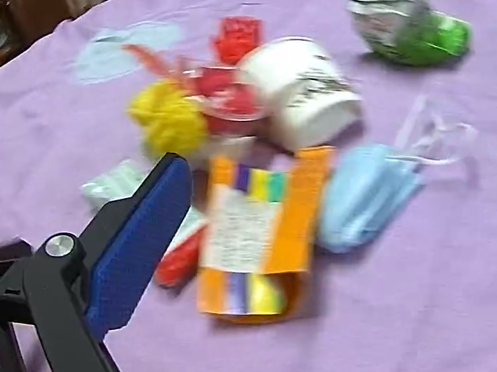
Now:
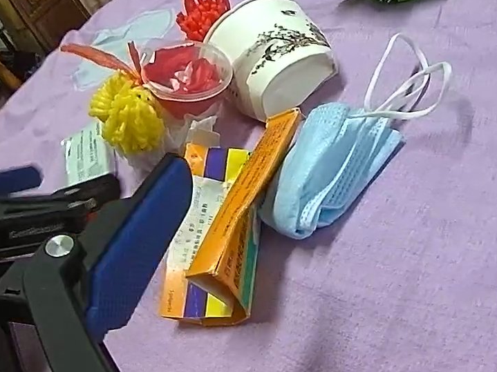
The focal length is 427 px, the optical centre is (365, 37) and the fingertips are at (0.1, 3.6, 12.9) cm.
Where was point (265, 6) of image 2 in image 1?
[300, 48]
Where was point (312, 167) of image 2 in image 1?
[354, 195]
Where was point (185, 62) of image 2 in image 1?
[226, 83]
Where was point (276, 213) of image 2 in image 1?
[322, 230]
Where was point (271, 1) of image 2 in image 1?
[304, 44]
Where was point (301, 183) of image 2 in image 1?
[346, 207]
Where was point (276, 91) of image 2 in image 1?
[311, 125]
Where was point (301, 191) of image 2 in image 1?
[346, 214]
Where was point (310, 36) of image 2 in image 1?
[342, 83]
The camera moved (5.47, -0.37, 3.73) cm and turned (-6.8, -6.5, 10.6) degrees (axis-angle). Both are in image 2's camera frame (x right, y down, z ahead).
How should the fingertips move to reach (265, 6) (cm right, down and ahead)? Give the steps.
Match in image 1: (300, 48)
Lens distortion: small
With the camera's turn undone = (300, 48) rotated by (6.8, 6.5, -10.6) degrees = (347, 5)
Disparity in x = 347 - 265 = 82 px
Pixels from centre = 347 - 365 = -18 px
Depth = (focal length * move right - pixels from centre * move ahead) / disparity = (427 * 5.47 - (-18) * 3.73) / 82 = (2335.69 - (-67.14)) / 82 = 2402.83 / 82 = 29.3 cm
Right of the camera: about -7.1 cm
Down from the camera: about -2.2 cm
Offset = (right, down, depth) - fingertips = (-7.1, -2.2, 29.3) - (0.1, 3.6, 12.9) = (-7.2, -5.8, 16.4) cm
If I closed now, would that point be between the fingertips? no
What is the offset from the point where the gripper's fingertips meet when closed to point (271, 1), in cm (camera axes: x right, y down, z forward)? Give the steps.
Match in image 1: (304, 44)
Lens distortion: small
With the camera's turn undone = (304, 44) rotated by (6.8, 6.5, -10.6) degrees = (350, 0)
Disparity in x = 350 - 271 = 79 px
Pixels from centre = 350 - 365 = -15 px
Depth = (focal length * move right - pixels from centre * move ahead) / disparity = (427 * 5.47 - (-15) * 3.73) / 79 = (2335.69 - (-55.95)) / 79 = 2391.64 / 79 = 30.3 cm
Right of the camera: about -6.8 cm
Down from the camera: about -2.7 cm
Offset = (right, down, depth) - fingertips = (-6.8, -2.7, 30.3) - (0.1, 3.6, 12.9) = (-6.9, -6.3, 17.4) cm
If I closed now, would that point be between the fingertips? no
